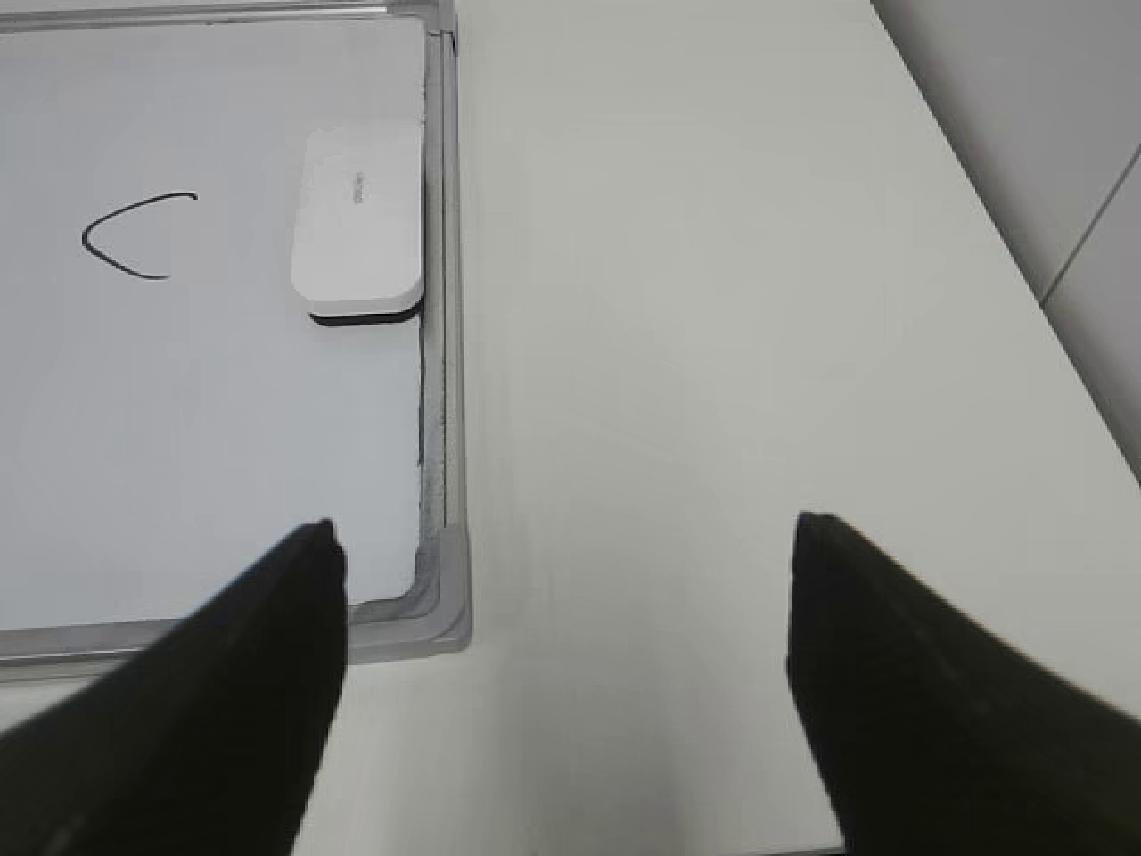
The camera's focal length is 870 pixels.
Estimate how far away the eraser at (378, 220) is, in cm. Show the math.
Real size ≈ 6.5 cm
Endpoints: (296, 220), (423, 220)
Apparent size = 423 - 296 = 127 px
Depth = focal length · real size / apparent size = 870 · 6.5 / 127 = 44.5 cm
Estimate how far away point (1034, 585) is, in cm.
34.6
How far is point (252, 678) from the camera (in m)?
0.088
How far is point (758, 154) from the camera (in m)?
0.511
